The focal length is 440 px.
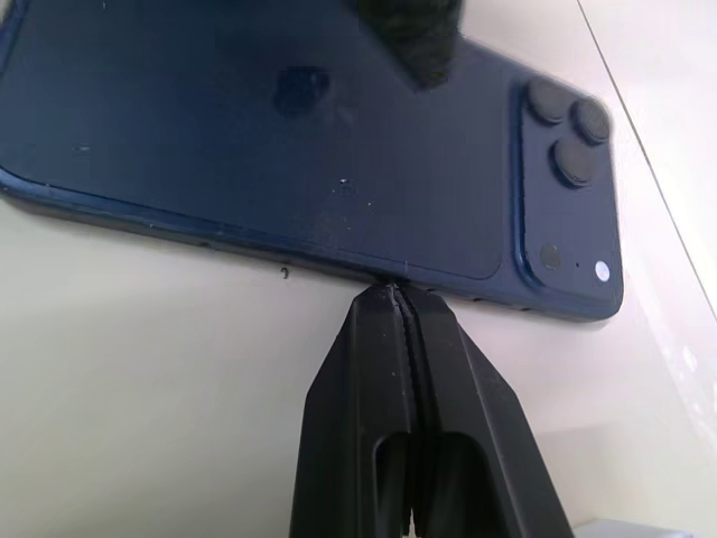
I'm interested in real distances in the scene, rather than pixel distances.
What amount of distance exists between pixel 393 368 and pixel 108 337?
5.5cm

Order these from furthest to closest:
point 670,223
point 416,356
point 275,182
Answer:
point 670,223 > point 275,182 > point 416,356

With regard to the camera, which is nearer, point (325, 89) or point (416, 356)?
point (416, 356)

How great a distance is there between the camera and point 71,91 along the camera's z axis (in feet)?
0.268

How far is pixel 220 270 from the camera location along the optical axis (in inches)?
3.56

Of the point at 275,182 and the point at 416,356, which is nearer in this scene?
the point at 416,356

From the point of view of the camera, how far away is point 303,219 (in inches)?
3.65

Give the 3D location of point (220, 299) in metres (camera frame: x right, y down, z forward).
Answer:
(-0.027, 0.006, 0.090)

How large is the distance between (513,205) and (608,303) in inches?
1.63

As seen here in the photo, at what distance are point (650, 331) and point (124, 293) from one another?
0.154m

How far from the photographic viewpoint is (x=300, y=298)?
9.5cm

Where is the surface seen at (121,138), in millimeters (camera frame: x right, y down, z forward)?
(-44, -25, 83)

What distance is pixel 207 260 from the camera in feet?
0.293

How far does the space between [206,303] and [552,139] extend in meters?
0.109

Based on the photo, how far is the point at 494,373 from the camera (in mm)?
69

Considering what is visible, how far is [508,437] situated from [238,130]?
0.250ft

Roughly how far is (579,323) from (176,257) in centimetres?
11.2

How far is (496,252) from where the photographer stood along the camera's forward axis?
0.373 ft

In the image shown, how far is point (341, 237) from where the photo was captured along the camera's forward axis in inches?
3.72

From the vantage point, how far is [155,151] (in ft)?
0.279

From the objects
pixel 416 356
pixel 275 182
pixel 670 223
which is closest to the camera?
pixel 416 356

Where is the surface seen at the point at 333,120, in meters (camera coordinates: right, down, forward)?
(-0.004, -0.034, 0.101)
